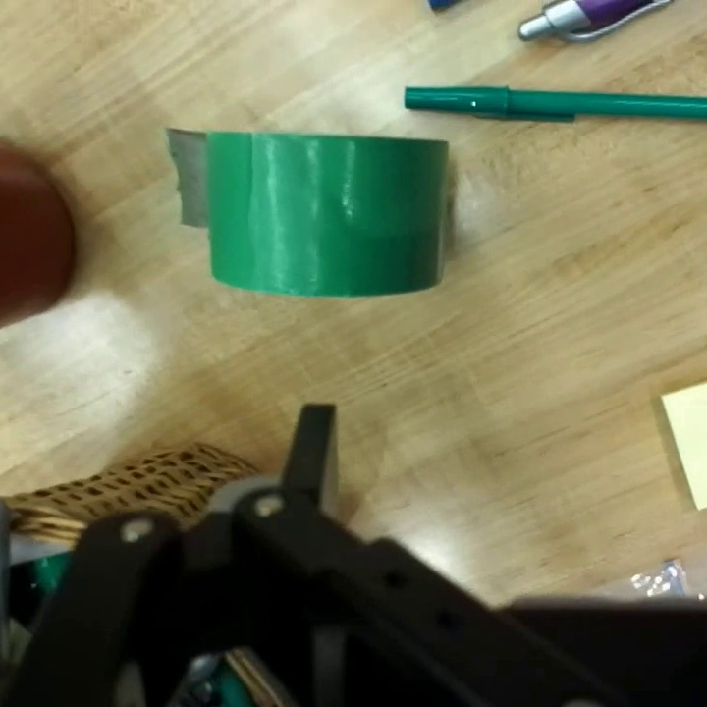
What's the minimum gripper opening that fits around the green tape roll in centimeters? 4.7
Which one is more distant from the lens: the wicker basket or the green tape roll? wicker basket
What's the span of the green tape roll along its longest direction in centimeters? 9.9
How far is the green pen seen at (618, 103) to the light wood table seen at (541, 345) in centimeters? 9.8
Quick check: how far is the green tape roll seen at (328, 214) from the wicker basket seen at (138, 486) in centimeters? 13.0
